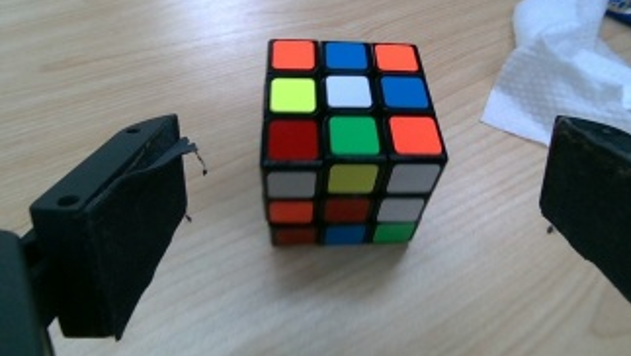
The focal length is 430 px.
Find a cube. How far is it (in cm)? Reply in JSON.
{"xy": [350, 139], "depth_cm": 12.7}
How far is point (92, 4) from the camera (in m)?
0.26
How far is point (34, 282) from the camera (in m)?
0.06
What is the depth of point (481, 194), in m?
0.19
